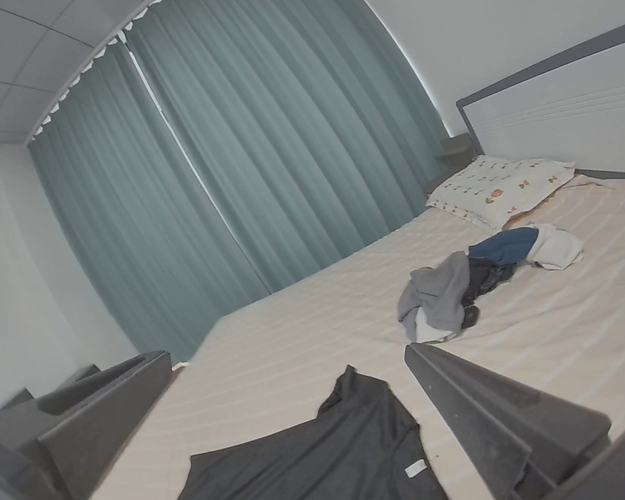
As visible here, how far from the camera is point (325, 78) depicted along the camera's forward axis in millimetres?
1523

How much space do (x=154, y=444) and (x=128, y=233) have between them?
1.751 meters

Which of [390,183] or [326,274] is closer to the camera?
[326,274]

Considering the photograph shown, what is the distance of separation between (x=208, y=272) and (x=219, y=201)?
0.580m

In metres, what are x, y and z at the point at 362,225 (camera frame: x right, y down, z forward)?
(0.354, -0.166, 1.816)

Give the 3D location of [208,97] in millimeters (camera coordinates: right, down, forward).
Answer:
(-731, -1085, 1555)

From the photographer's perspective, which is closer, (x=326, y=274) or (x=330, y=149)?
(x=326, y=274)

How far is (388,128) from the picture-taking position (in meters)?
1.619

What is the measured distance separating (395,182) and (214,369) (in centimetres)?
156.8

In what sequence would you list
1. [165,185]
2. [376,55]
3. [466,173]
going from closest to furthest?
[466,173]
[376,55]
[165,185]

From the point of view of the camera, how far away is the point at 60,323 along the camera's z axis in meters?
1.614

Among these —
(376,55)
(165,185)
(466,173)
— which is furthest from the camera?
(165,185)

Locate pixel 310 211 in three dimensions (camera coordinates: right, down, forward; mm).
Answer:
(-14, -264, 1793)

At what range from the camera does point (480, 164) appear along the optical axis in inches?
48.78

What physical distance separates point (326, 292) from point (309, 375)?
52.3 centimetres

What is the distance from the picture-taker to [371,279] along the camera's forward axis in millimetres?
1116

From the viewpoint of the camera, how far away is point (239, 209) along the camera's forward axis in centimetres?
179.4

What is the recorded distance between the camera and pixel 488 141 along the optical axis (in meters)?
1.201

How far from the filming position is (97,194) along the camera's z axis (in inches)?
69.60

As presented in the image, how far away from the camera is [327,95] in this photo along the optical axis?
155.7 centimetres

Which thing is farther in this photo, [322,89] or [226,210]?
[226,210]

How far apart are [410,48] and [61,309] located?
340.2cm

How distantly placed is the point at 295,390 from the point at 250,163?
1464mm
